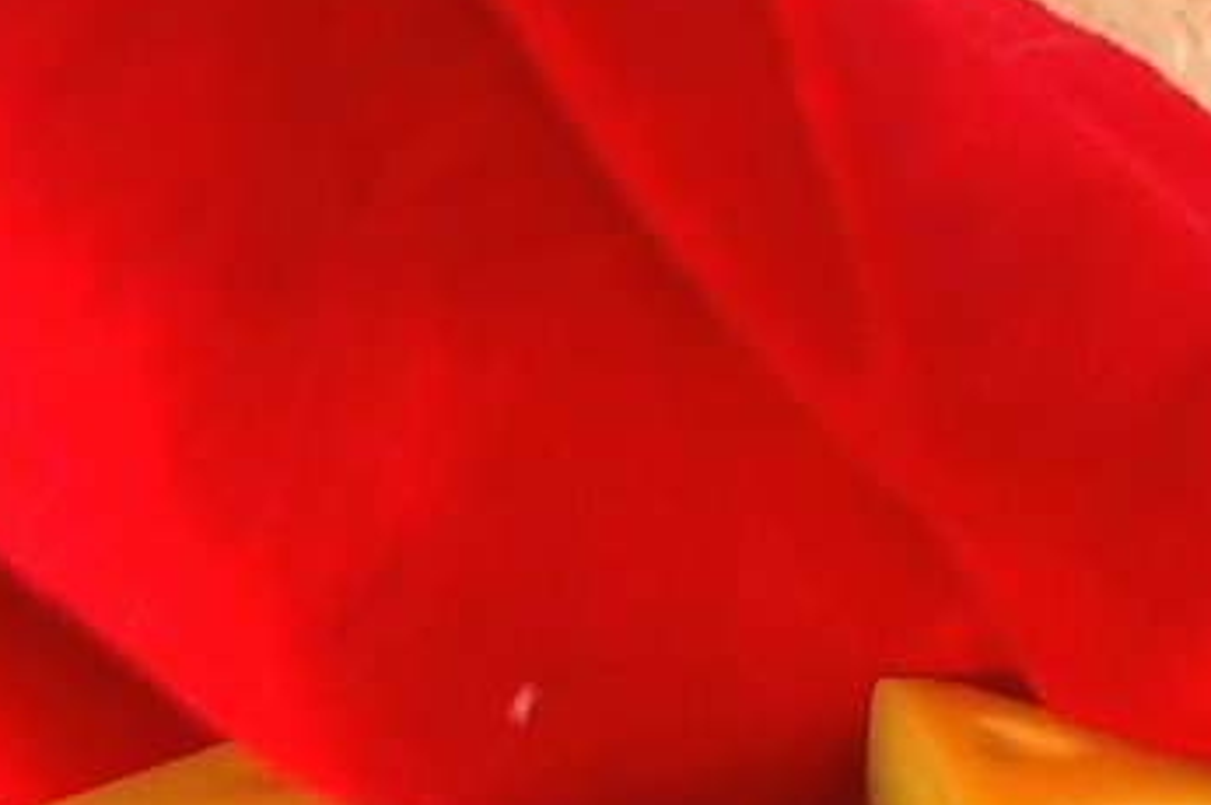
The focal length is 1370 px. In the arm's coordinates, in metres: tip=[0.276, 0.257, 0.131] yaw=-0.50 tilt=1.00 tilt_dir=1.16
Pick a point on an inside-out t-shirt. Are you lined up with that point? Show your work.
Inside-out t-shirt: pixel (208, 96)
Going straight down, the gripper lands at: (646, 753)
Offset right in the picture ≈ -0.019 m
Offset up in the picture ≈ 0.028 m
Picture right, in the arm's axes = (cos(yaw), sin(yaw)) = (cos(-0.50), sin(-0.50)) = (0.878, -0.479)
Picture up, in the arm's axes = (-sin(yaw), cos(yaw)) = (0.479, 0.878)
Move = offset right * picture right + offset up * picture up = -0.019 * (0.878, -0.479) + 0.028 * (0.479, 0.878) = (-0.003, 0.034) m
Goal = tip + move = (0.276, 0.257) + (-0.003, 0.034) = (0.273, 0.291) m
Length of the move = sqrt((-0.003)^2 + 0.034^2) = 0.034 m
Lined up (within 0.02 m)? 0.034 >= 0.02, so no
